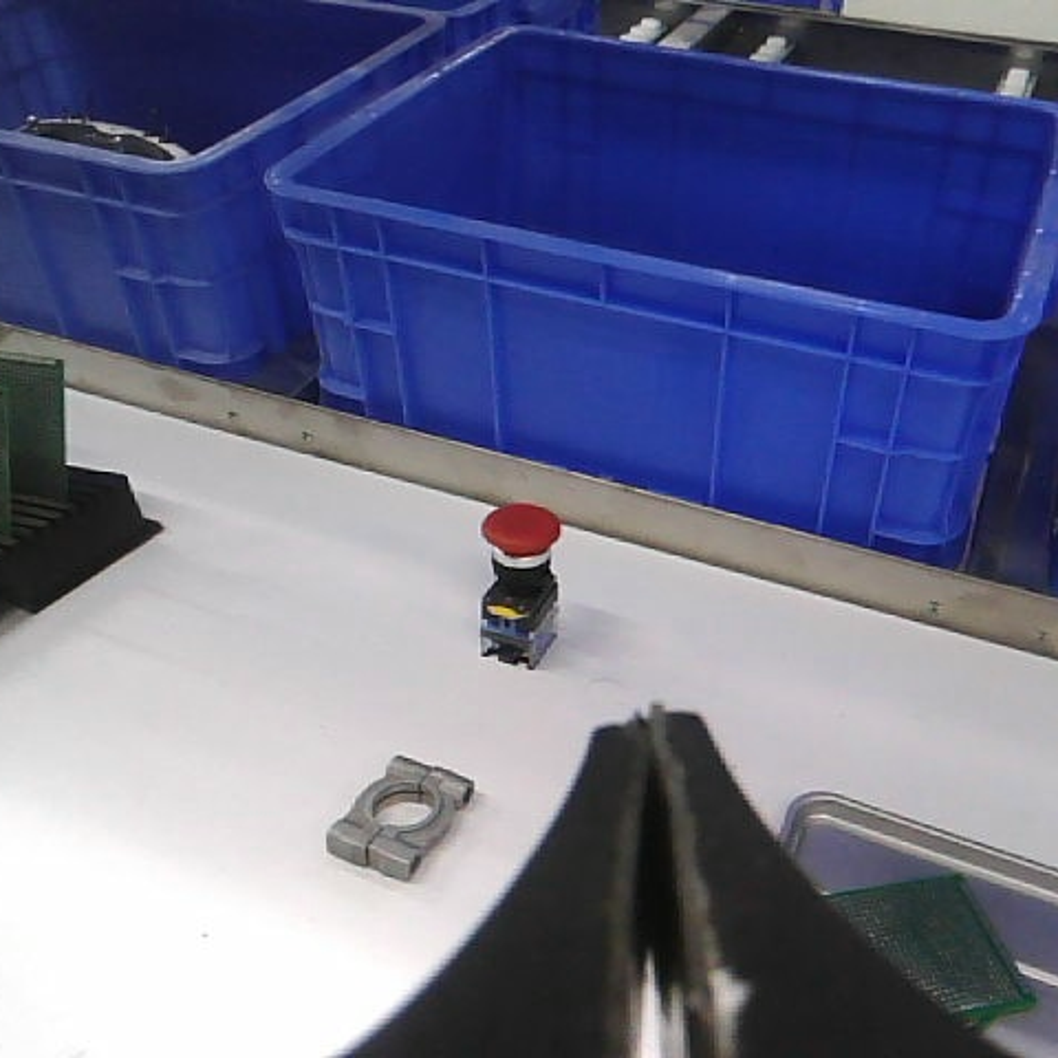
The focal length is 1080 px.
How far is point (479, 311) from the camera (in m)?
0.592
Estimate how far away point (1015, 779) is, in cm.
49.2
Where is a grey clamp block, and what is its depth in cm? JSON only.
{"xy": [395, 849], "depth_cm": 42.2}
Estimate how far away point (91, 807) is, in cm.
44.5
